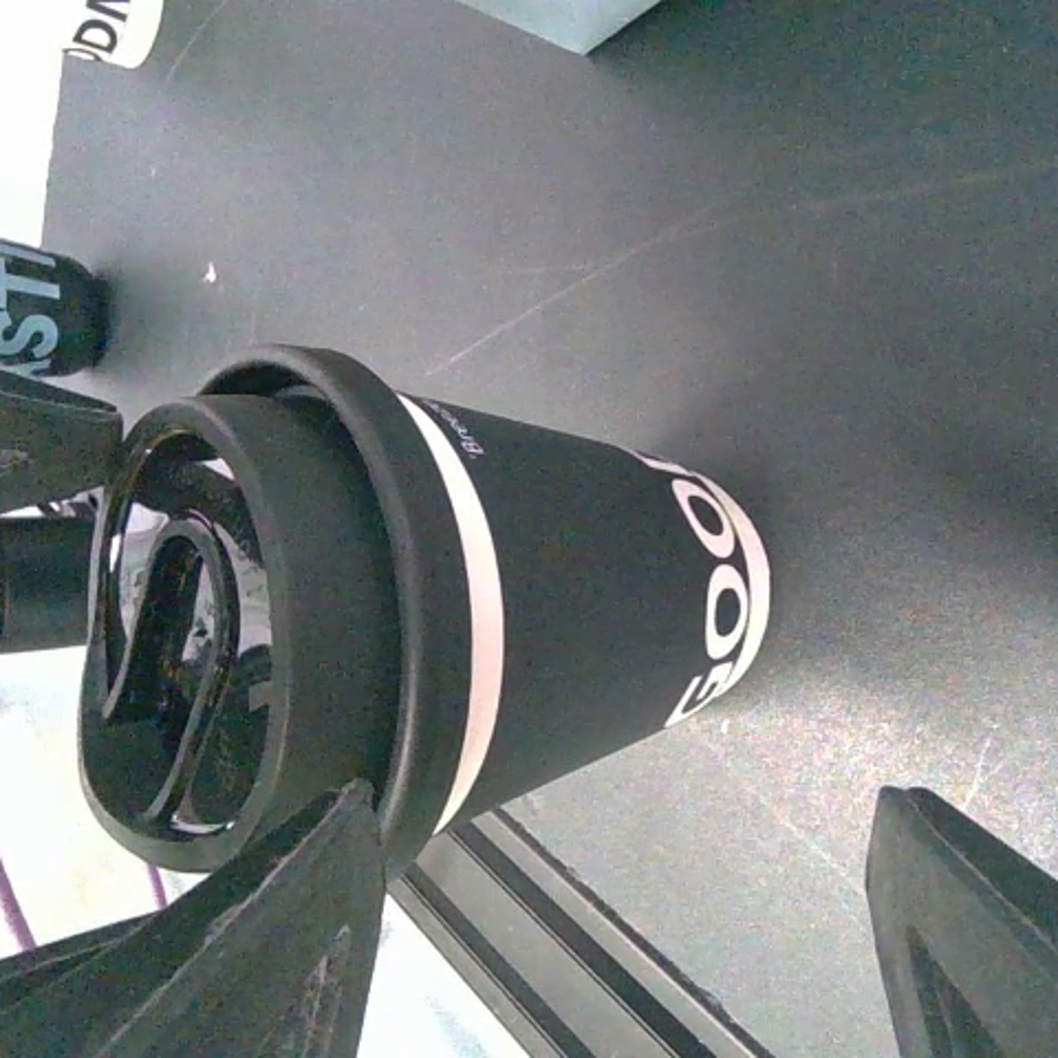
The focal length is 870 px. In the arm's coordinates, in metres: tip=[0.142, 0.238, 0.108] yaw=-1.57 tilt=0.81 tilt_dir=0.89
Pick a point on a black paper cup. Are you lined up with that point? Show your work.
Black paper cup: pixel (578, 585)
Spot straight below the gripper: (950, 702)
Error right in the picture ≈ -0.031 m
Error up in the picture ≈ 0.026 m
Picture right, in the arm's axes = (cos(yaw), sin(yaw)) = (cos(-1.57), sin(-1.57)) = (0.001, -1.000)
Picture up, in the arm's axes = (-sin(yaw), cos(yaw)) = (1.000, 0.001)
Move = error right × picture right + error up × picture up = -0.031 × (0.001, -1.000) + 0.026 × (1.000, 0.001) = (0.026, 0.031) m
New position = tip + move = (0.142, 0.238) + (0.026, 0.031) = (0.168, 0.269) m
Distance to move = √(0.026² + 0.031²) = 0.040 m
Lined up (within 0.02 m)? 0.040 ≥ 0.02, so no
